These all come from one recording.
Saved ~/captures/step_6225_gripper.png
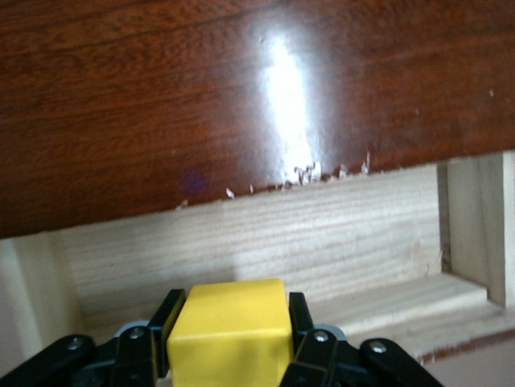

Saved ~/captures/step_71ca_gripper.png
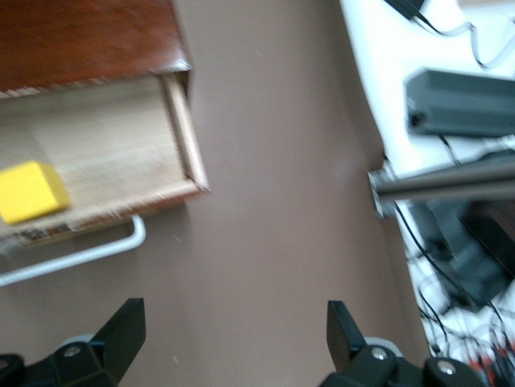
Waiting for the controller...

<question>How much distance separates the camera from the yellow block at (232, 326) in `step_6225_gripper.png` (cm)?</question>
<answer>12.5 centimetres</answer>
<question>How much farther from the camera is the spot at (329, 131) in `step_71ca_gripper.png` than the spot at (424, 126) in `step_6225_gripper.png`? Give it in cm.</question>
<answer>41.4 centimetres</answer>
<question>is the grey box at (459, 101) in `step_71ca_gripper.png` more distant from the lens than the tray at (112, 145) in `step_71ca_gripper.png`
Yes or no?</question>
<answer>Yes</answer>
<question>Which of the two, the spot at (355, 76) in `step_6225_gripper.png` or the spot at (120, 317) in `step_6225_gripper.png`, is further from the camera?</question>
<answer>The spot at (120, 317) in `step_6225_gripper.png`</answer>
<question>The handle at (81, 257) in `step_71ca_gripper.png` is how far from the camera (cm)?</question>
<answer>33.6 centimetres</answer>
